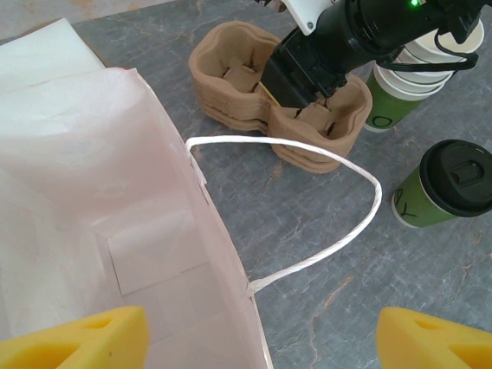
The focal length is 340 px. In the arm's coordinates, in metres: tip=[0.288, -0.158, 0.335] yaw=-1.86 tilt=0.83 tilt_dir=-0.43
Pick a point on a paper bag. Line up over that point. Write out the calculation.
Paper bag: at (114, 248)
Where the gripper would land: (226, 326)
Gap right in the image ≈ -0.138 m
Gap up in the image ≈ 0.091 m
Image right, in the arm's axes = (cos(yaw), sin(yaw)) = (cos(-1.86), sin(-1.86)) = (-0.285, -0.958)
Image up, in the arm's axes = (-sin(yaw), cos(yaw)) = (0.958, -0.285)
Move = gap right × image right + gap up × image up = -0.138 × (-0.285, -0.958) + 0.091 × (0.958, -0.285) = (0.127, 0.106) m
Goal = tip + move = (0.288, -0.158) + (0.127, 0.106) = (0.415, -0.052) m
Length of the move = √(0.127² + 0.106²) = 0.165 m
Lined up before moving (within 0.02 m)? 0.165 ≥ 0.02, so no
